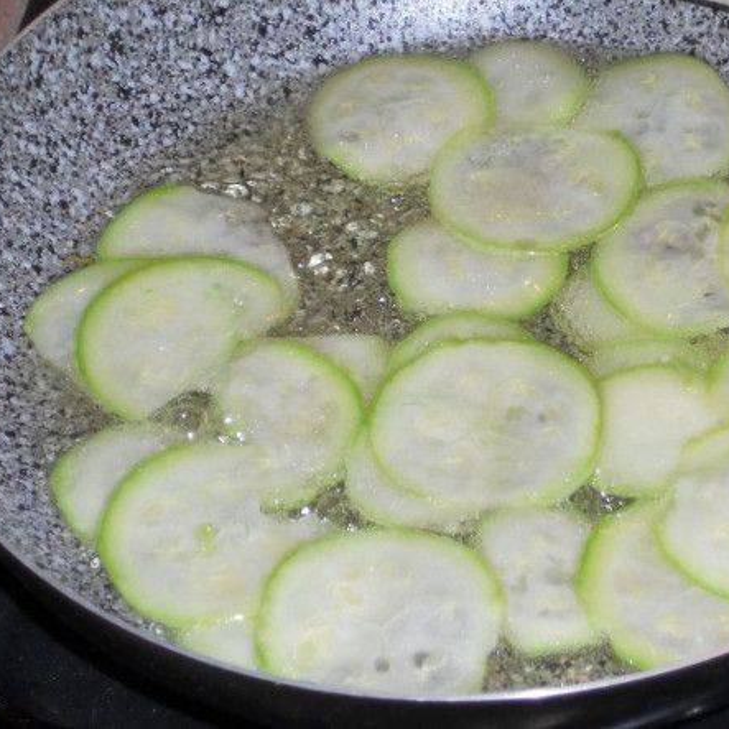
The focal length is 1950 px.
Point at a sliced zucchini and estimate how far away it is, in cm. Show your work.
Location: (382, 616)
Edges: (260, 616), (501, 616)
Apparent size = 501 - 260 = 241 px
True size ≈ 5.5 cm
Depth = focal length · true size / apparent size = 1950 · 5.5 / 241 = 44.5 cm
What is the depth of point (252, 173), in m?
0.555
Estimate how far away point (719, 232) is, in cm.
52.0
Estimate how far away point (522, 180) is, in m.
0.536
